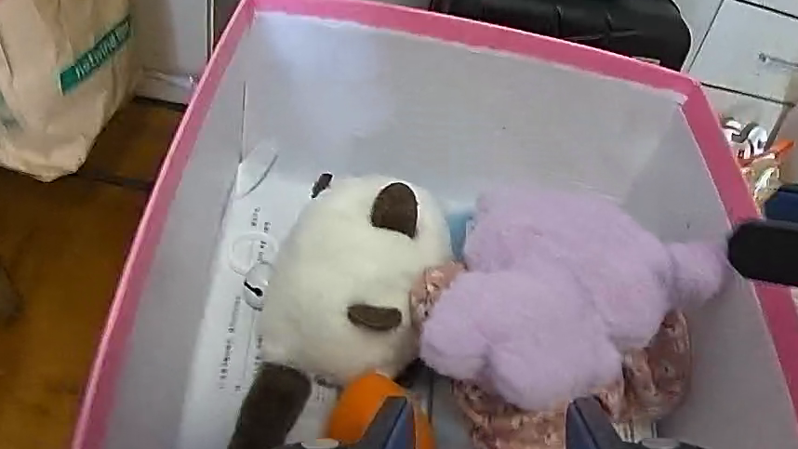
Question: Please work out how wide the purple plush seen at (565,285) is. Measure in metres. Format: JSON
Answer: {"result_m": 0.072}

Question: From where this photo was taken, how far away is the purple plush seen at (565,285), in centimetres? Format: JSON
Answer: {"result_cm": 22.2}

